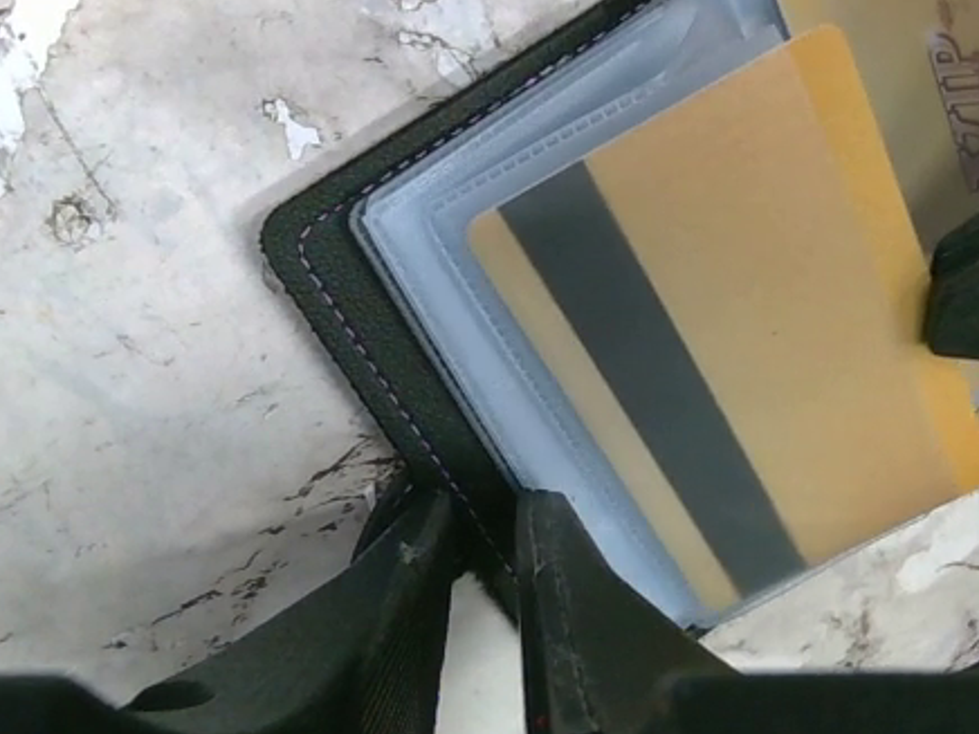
(1) Based on the image, is the gold card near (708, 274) less than 10 cm across? True or false?
Solution: True.
(2) To get to the gold card, what vertical direction in the photo does the card holder near (690, 23) need to move in?
Solution: down
(3) Say right or left: which way should the gold card move to be centred horizontally in this photo?
Solution: left
